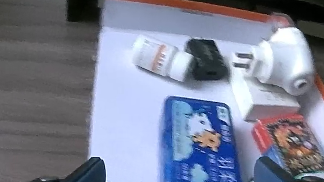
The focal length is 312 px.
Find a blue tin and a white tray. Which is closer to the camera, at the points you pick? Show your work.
Blue tin: at (199, 153), depth ≈ 22.6 cm
White tray: at (116, 99), depth ≈ 28.6 cm
Comparison: 22.6 < 28.6
Closer: blue tin
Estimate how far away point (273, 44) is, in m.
0.285
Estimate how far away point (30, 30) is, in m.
0.325
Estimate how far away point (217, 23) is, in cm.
37.3
